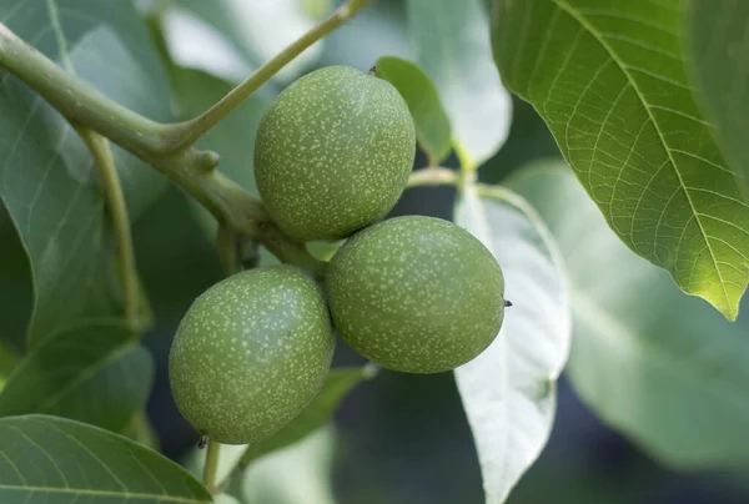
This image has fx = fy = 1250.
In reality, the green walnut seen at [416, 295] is 4 centimeters wide.
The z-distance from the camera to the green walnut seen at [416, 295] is 32 centimeters.
